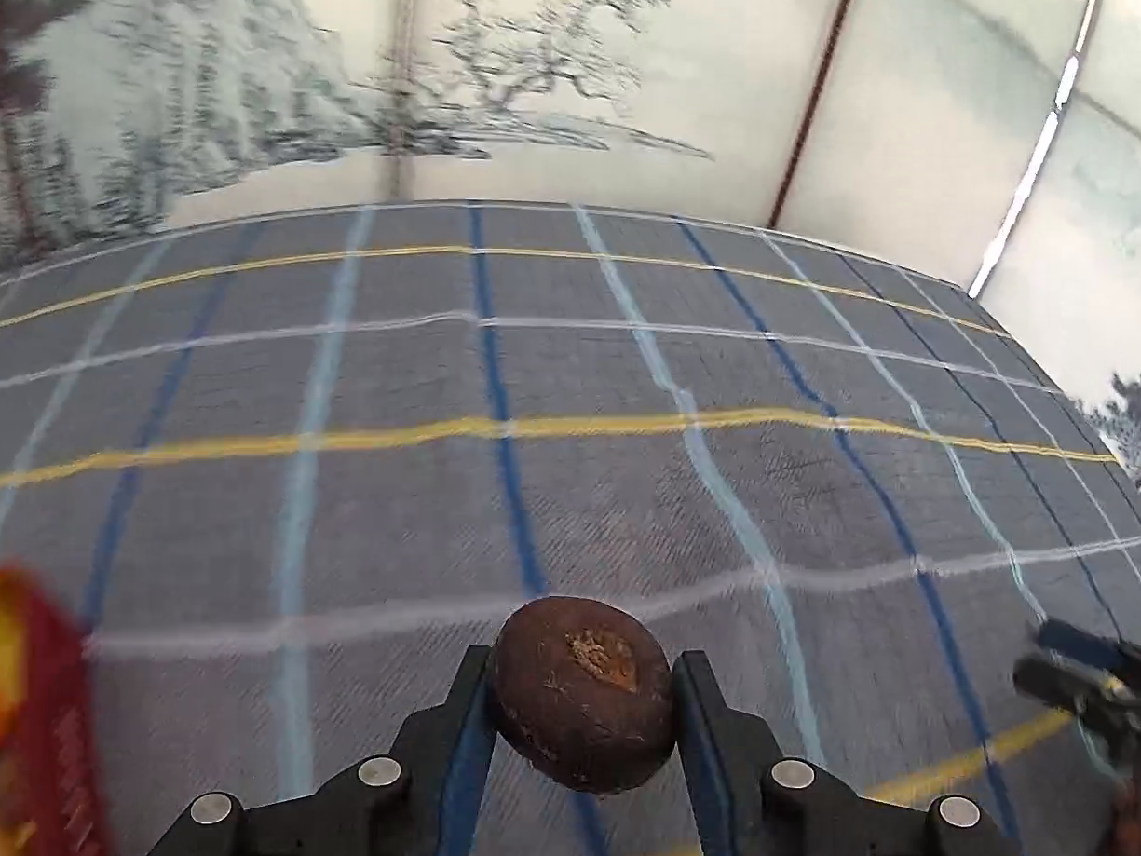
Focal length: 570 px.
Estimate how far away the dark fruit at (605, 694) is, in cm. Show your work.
True span ≈ 3.3 cm
Edges: (491, 694), (672, 694)
Apparent span = 672 - 491 = 181 px
Distance = focal length × true span / apparent span = 570 × 3.3 / 181 = 10.4 cm
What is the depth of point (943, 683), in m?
0.24
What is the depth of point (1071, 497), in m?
0.37
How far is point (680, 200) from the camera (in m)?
0.65
